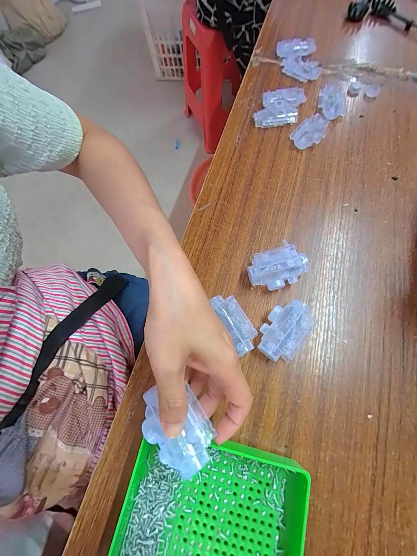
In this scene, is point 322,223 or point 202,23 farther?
point 202,23

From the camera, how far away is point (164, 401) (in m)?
0.177

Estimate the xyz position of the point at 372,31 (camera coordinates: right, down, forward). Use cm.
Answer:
(32.4, -48.4, 46.7)

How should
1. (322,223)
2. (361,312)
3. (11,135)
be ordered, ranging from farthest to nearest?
(322,223), (361,312), (11,135)

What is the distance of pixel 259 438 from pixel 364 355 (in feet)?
0.480

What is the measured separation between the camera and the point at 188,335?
17.2 cm

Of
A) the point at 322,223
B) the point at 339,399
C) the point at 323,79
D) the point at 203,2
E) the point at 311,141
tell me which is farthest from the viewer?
the point at 203,2

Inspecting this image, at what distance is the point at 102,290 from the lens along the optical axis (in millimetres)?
393

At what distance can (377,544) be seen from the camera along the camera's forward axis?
211 mm

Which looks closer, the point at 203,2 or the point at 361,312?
the point at 361,312

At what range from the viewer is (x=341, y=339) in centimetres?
27.3

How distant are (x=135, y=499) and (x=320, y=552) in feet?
0.564

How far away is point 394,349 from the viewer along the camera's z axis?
10.44 inches

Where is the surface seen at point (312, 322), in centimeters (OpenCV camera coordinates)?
(11.1, 4.8, 25.5)

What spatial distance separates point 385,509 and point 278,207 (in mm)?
342

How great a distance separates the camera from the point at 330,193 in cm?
33.9

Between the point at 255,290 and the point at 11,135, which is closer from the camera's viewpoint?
the point at 11,135

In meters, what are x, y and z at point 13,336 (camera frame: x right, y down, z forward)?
(-0.222, 0.067, 0.288)

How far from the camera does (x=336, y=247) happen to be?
0.310 metres

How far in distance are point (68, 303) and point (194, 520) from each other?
0.991 feet

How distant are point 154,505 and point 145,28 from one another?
1.773m

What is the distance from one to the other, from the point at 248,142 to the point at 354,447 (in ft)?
1.358

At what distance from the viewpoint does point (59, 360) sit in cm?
33.0
